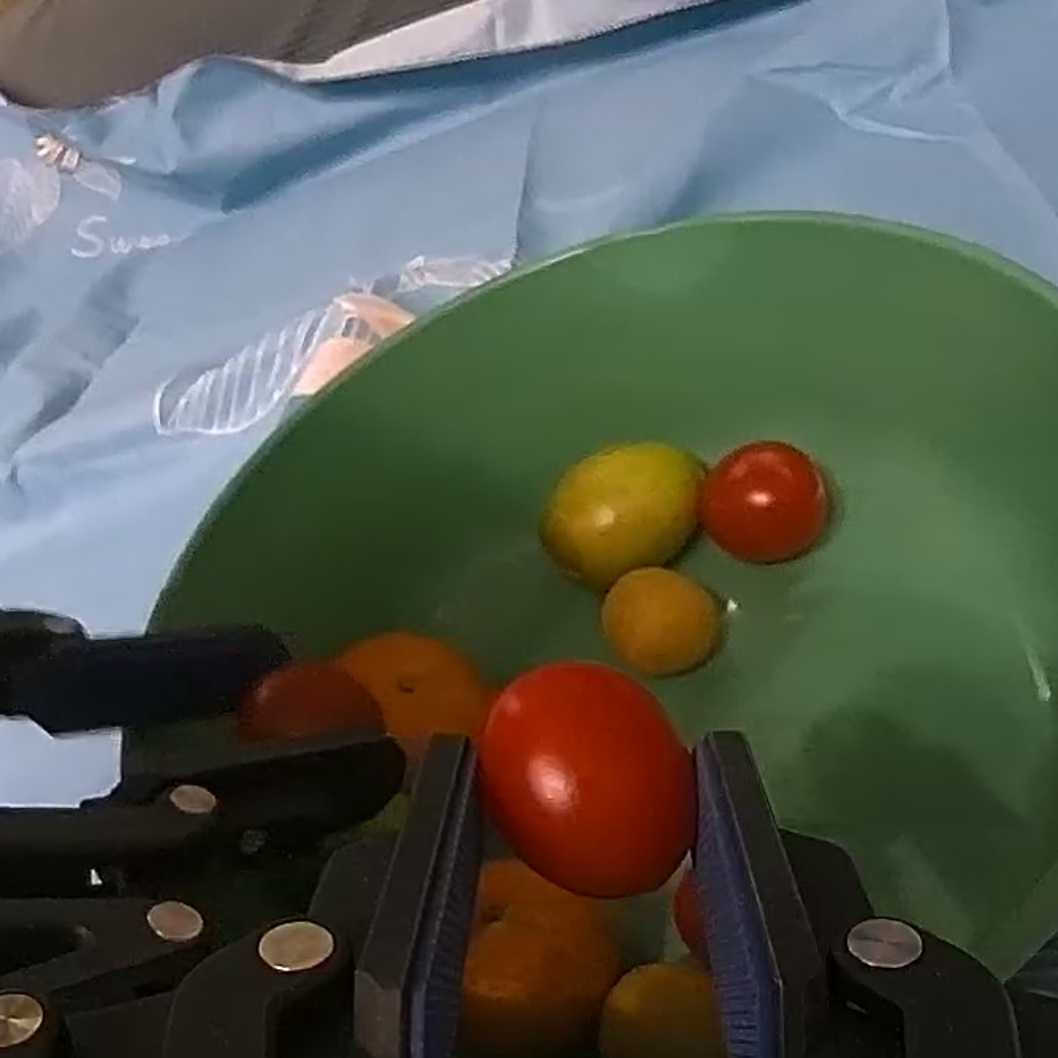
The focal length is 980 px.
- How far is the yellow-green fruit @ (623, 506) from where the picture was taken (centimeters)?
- 24.6 cm
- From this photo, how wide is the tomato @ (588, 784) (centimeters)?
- 2.5 cm
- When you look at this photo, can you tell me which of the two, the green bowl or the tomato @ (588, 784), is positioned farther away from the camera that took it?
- the green bowl
